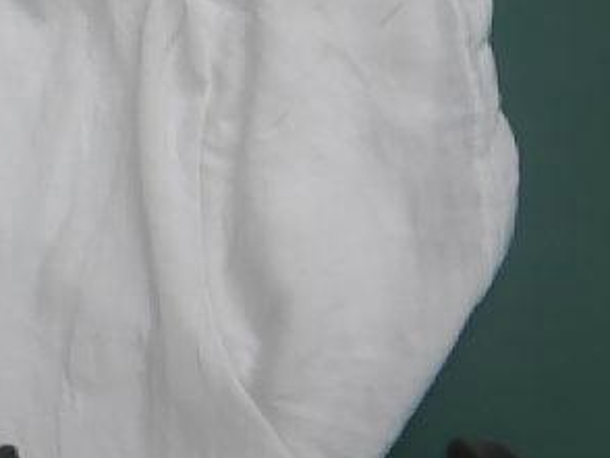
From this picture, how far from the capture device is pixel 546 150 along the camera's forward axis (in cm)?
32.1

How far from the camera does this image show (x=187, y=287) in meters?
0.314

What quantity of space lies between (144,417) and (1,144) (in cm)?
10.0

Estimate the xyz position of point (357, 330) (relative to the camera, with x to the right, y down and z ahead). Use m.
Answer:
(0.016, 0.031, 0.309)

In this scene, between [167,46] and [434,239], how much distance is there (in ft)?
0.347

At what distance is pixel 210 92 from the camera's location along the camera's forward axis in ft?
1.073

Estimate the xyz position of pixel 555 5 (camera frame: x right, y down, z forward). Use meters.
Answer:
(0.077, -0.070, 0.330)

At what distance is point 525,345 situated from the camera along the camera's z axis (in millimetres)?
309

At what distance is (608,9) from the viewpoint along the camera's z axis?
0.329 m

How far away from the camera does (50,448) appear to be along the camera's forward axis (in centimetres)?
30.4

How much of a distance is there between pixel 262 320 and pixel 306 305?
0.046 ft

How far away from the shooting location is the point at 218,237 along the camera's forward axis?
318mm

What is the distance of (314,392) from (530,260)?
0.076 meters

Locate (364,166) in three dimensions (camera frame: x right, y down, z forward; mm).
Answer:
(18, -19, 321)

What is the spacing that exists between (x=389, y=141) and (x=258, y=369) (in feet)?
0.267

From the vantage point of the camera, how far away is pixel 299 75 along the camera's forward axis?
1.075ft

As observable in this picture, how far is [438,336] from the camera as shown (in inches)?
12.14
